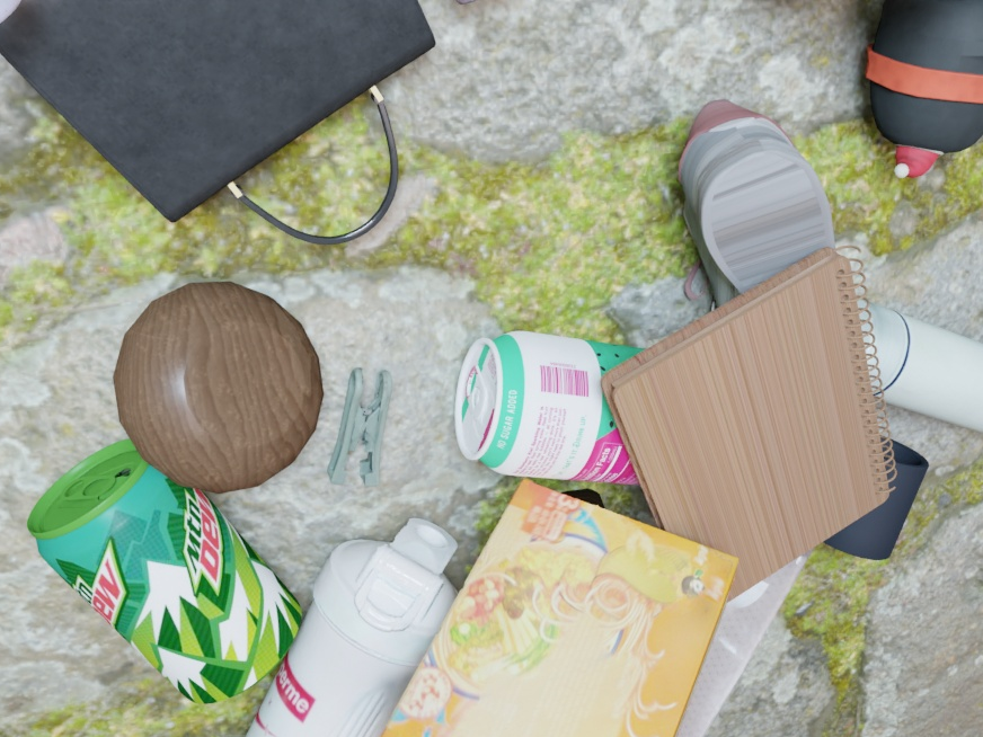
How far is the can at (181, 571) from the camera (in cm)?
58.8
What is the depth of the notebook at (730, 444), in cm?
64.2
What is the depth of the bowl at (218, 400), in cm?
56.0
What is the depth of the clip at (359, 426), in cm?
63.2
